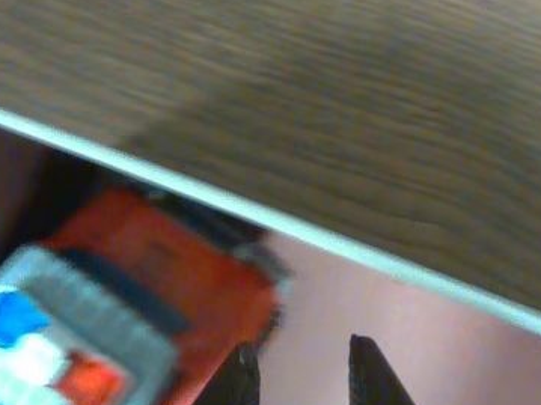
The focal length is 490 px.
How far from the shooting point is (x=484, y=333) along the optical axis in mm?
145

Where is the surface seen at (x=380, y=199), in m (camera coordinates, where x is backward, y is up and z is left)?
(-0.158, 0.001, -0.036)

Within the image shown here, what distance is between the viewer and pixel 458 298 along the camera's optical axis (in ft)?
0.49

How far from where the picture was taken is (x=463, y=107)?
15.6 cm

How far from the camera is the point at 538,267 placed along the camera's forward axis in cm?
15.0

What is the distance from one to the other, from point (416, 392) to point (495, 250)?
0.164 ft

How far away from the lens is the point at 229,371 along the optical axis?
3.14 inches

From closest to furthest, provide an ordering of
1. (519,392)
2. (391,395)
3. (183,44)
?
(391,395), (519,392), (183,44)

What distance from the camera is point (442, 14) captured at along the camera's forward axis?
0.523 feet

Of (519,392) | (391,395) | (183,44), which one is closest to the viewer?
(391,395)

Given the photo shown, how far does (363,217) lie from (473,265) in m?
0.04

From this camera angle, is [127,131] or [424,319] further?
[127,131]

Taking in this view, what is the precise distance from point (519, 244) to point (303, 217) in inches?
2.70

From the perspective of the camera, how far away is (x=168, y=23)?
0.567ft

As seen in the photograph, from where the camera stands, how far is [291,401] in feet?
0.51

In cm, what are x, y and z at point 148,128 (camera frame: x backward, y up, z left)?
(-17.1, 2.6, 4.2)

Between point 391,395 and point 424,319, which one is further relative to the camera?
point 424,319

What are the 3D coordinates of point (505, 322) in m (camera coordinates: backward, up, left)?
(-0.145, -0.036, -0.071)

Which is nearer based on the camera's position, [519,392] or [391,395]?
[391,395]

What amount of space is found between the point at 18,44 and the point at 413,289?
6.47 inches

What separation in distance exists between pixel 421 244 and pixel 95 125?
11.9 cm

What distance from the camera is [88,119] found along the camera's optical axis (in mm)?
175
